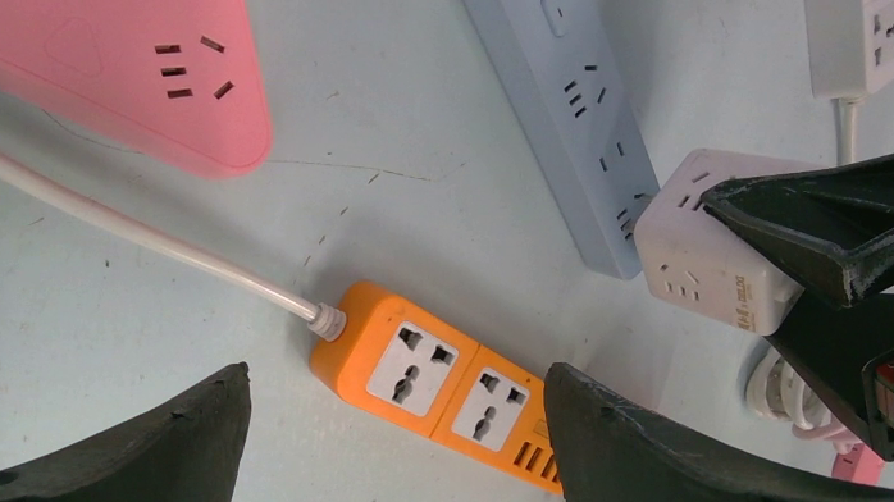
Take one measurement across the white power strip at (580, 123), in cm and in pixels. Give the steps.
Real size ≈ 4.9 cm
Opposite edges: (532, 146), (628, 102)
Size in pixels = √((628 - 532)² + (146 - 102)²) = 106 px
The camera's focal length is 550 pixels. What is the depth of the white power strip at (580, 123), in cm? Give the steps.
Depth = focal length × real size / size in pixels = 550 × 4.9 / 106 = 25.4 cm
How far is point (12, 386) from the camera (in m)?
0.195
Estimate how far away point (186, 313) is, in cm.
21.7
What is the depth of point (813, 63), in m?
0.357
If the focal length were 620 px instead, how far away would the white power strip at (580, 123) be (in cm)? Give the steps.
Depth = focal length × real size / size in pixels = 620 × 4.9 / 106 = 28.7 cm
